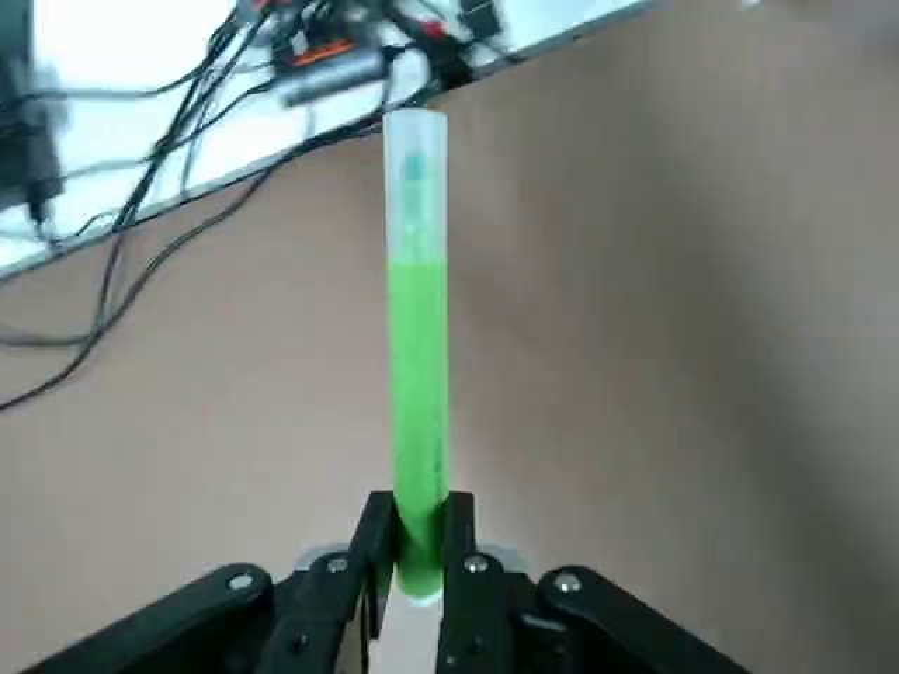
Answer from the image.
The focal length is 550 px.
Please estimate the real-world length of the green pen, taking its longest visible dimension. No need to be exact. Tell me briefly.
Looks like 12 cm.

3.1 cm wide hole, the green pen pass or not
Yep.

